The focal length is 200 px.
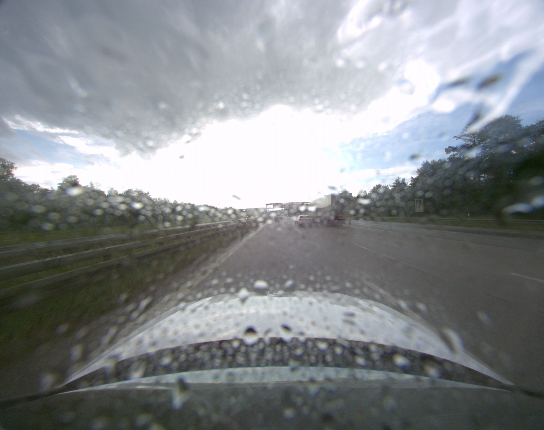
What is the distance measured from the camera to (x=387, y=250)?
8.40 meters

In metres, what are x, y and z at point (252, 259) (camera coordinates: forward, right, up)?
(7.31, -0.82, -1.62)

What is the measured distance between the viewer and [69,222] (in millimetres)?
47758

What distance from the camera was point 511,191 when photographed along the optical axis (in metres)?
26.3

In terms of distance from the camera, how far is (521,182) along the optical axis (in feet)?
81.7

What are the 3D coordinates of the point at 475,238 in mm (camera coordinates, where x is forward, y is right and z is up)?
(11685, 11469, -1394)

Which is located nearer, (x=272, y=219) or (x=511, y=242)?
(x=511, y=242)

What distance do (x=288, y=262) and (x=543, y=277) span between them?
6074 millimetres

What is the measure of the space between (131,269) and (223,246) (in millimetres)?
5864

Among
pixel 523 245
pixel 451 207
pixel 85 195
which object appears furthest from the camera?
pixel 85 195

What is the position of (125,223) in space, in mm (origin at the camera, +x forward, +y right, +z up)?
(67082, -49482, -3018)

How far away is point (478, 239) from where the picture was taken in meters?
11.4

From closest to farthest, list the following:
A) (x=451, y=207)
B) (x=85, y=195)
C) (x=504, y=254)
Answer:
1. (x=504, y=254)
2. (x=451, y=207)
3. (x=85, y=195)

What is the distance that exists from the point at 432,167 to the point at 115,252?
5638 cm

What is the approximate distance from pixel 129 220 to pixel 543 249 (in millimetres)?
83442

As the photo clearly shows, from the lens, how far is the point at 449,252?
780cm

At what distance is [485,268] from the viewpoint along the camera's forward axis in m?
5.49

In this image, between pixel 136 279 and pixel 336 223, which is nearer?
pixel 136 279

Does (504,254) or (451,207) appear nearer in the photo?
(504,254)

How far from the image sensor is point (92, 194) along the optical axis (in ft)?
179

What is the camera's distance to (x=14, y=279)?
9.05ft

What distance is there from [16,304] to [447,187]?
184 ft

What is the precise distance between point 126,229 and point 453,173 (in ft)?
242
